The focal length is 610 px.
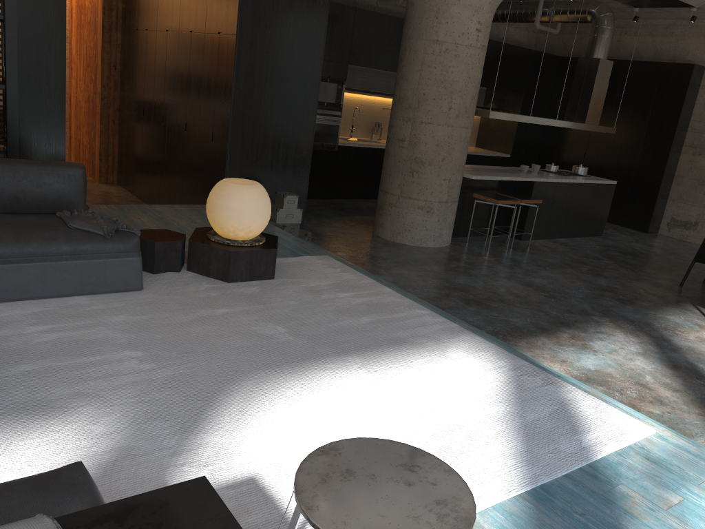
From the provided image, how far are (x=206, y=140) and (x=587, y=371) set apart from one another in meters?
4.34

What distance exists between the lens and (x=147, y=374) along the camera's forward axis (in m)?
2.84

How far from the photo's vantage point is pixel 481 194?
827cm

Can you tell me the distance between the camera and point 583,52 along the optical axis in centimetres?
1255

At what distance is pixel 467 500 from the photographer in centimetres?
151

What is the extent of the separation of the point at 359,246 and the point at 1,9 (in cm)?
430

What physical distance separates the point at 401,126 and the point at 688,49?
21.8ft

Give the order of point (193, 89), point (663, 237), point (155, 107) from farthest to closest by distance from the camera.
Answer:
point (663, 237) > point (155, 107) > point (193, 89)

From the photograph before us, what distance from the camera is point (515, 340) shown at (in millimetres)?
5172

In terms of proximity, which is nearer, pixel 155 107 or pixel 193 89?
pixel 193 89

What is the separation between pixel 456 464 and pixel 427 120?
5650 mm

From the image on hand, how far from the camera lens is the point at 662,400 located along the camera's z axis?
174 inches

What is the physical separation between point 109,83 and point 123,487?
7817mm

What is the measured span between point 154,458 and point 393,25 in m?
9.04

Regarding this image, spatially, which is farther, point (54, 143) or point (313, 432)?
point (54, 143)

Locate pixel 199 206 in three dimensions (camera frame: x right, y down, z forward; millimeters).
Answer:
(-1589, -596, 6332)

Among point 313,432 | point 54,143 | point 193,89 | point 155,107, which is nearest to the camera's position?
point 313,432

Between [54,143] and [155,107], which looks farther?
[155,107]

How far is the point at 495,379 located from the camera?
3.30 metres

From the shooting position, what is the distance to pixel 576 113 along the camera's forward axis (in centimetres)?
974

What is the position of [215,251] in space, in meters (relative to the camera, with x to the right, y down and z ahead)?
(-0.94, -0.09, 4.18)

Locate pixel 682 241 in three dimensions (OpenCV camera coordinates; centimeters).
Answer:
(596, -42, 1103)

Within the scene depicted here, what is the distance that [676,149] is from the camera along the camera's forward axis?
10982 millimetres
